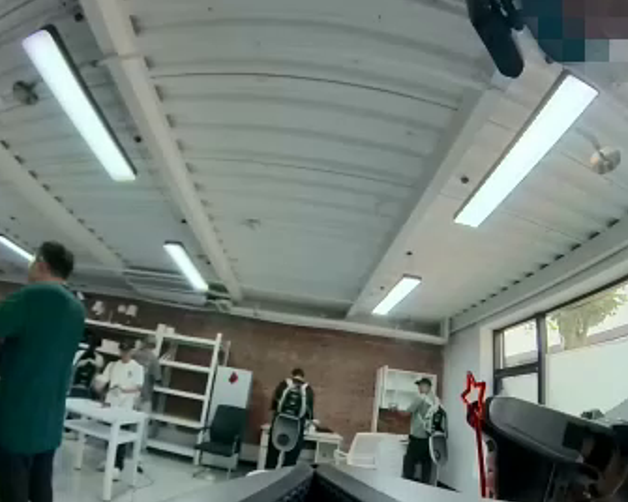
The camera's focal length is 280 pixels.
Input: Can you tell if the brick back wall at pixel 342,358 is more than 3.2 m away from the camera?
Output: yes
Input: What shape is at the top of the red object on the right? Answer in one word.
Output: Star
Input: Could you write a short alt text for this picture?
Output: Several people stand and work in a room with white tables, shelves and a brick back wall.
Input: Depth check: which is nearer the camera, pixel 94,206 or pixel 330,407?
Output: pixel 94,206
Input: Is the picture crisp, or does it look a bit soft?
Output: It looks a bit soft, with little fine detail on the people and furniture in the background.
Input: What depth would a depth sensor at the camera report for pixel 424,272?
Output: about 3.37 m
Input: Pixel 338,338: less than 2 m from camera?
Output: no
